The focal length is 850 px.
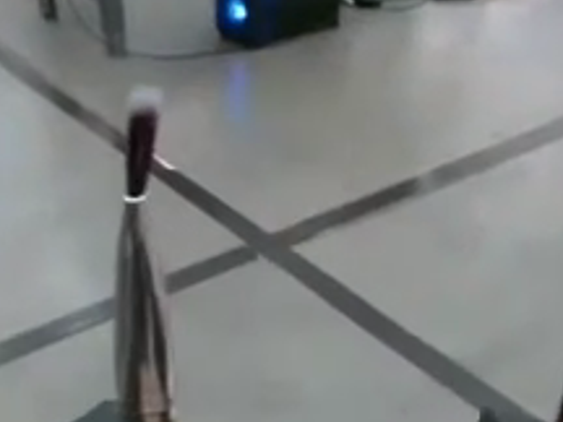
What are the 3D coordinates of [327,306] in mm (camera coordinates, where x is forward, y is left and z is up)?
(1857, -98, -212)

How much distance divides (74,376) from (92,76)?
1593 mm

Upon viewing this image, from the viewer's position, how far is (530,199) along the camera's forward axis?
228.6 centimetres

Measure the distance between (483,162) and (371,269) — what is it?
0.659m

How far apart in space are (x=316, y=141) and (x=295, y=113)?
206 mm

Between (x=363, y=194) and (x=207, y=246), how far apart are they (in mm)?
478

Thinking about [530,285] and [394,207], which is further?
[394,207]

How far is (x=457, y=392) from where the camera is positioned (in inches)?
63.82

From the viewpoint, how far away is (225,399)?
5.236 ft

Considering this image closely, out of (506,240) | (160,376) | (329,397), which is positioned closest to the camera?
(160,376)

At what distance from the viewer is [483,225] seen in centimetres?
216.5

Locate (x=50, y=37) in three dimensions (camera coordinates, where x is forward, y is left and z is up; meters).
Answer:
(3.337, 0.900, 0.667)

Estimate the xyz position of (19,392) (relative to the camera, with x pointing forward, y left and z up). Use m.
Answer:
(1.602, 0.514, -0.354)

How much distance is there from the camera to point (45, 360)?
1684 millimetres

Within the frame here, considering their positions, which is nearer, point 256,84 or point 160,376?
point 160,376

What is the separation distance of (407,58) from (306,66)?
1.212ft

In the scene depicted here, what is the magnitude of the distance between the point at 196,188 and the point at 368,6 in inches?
65.27

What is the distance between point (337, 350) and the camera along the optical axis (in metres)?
1.729

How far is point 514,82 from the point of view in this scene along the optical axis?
297.7 cm

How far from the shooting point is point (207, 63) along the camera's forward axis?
3098 mm

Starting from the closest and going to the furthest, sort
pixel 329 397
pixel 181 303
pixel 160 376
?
pixel 160 376, pixel 329 397, pixel 181 303

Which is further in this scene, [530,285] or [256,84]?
[256,84]

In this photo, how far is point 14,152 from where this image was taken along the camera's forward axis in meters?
2.502
